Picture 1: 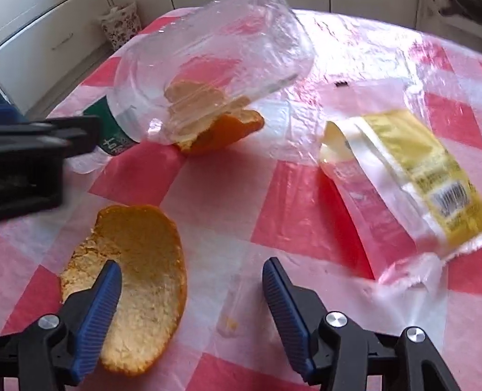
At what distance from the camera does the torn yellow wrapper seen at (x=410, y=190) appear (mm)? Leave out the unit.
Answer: 135
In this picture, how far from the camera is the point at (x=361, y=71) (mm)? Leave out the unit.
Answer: 218
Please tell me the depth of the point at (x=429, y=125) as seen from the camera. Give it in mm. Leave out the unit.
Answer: 176
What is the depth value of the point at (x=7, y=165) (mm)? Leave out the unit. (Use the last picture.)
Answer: 53
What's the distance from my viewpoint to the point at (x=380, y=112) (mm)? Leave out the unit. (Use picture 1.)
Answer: 184
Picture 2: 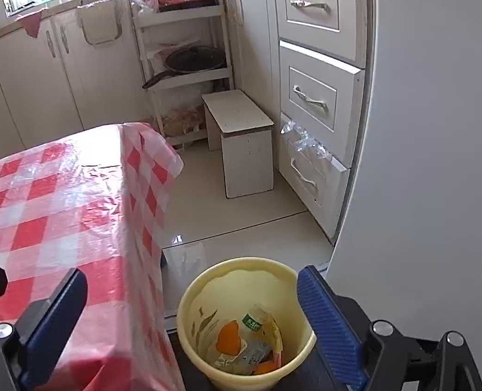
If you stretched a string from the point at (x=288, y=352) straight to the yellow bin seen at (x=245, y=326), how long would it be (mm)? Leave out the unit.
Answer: 104
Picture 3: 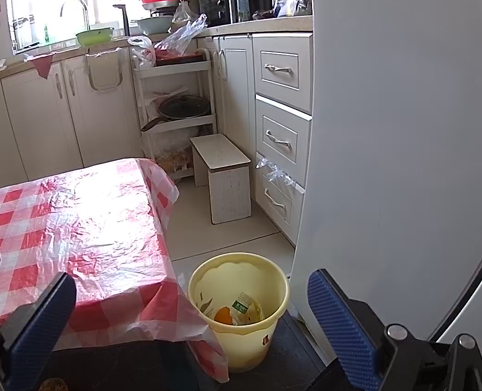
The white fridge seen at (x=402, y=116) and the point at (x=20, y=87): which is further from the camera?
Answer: point at (x=20, y=87)
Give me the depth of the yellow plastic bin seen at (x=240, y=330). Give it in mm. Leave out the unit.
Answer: 491
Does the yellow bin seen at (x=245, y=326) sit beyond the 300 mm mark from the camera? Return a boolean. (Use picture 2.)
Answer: True
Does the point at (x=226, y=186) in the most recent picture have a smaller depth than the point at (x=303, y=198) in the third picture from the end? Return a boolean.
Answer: False
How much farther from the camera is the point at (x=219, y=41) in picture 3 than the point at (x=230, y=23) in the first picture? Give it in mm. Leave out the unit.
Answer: 1012
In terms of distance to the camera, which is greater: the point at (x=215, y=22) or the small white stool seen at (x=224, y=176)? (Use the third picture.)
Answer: point at (x=215, y=22)
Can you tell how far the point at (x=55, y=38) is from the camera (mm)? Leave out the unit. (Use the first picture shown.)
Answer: 943
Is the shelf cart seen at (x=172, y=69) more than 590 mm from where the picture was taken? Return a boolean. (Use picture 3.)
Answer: True
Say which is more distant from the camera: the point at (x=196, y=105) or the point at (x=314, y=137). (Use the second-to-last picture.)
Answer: point at (x=196, y=105)
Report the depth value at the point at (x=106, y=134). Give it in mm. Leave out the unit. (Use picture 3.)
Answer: 1432
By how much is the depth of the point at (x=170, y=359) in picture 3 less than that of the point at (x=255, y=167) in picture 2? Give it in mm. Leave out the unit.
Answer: 468
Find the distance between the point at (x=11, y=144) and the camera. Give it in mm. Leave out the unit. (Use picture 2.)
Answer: 1151
